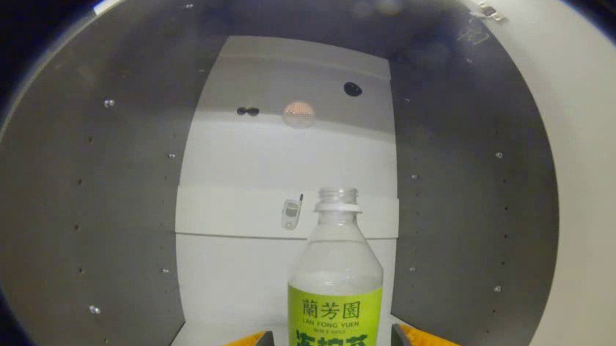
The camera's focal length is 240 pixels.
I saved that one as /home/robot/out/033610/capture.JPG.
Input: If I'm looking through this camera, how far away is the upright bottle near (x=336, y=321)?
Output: 11.0 cm
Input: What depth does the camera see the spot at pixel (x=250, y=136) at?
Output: 36.7 cm
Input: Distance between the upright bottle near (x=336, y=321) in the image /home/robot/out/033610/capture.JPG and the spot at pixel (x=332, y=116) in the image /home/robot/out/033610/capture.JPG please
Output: 37.4 cm
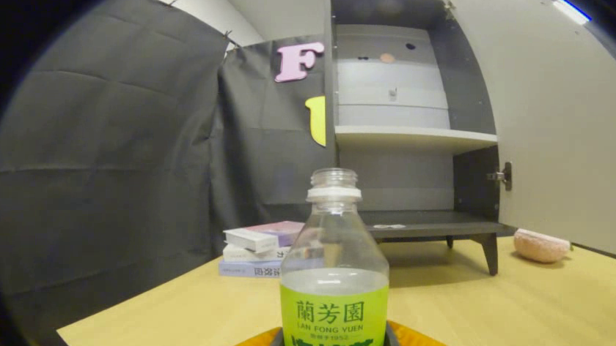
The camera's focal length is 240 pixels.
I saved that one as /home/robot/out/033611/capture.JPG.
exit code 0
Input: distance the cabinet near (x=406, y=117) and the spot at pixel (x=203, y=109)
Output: 99.8 cm
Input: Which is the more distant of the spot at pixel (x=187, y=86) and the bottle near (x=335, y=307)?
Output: the spot at pixel (x=187, y=86)
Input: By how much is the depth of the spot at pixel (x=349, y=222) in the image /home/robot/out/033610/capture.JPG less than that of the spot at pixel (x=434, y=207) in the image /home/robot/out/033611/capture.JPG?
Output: 50.1 cm
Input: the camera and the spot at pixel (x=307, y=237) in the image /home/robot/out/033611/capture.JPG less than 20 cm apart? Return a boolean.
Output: true
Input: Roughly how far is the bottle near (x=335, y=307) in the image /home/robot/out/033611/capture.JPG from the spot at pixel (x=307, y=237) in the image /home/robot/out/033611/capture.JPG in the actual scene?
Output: 4.3 cm
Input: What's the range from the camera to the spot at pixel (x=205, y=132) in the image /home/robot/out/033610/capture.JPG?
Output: 35.1 cm
